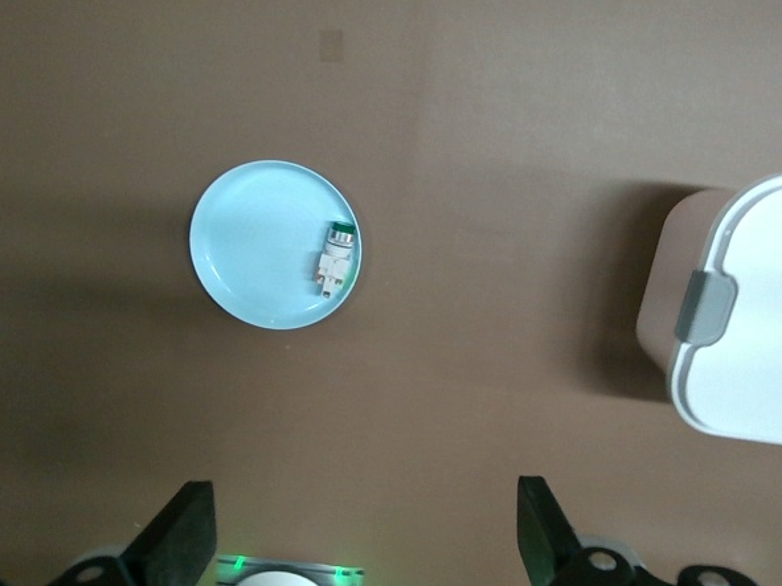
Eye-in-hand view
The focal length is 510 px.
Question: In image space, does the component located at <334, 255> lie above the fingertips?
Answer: Yes.

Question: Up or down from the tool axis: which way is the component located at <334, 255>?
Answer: Up.

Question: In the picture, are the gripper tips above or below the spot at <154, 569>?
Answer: Above.

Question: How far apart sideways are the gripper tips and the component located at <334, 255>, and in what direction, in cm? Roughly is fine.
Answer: Left 6 centimeters.

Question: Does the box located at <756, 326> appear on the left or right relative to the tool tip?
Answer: Right.

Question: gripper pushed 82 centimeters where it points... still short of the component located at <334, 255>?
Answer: No.

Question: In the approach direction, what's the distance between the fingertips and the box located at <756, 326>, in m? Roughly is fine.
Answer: ~0.28 meters.

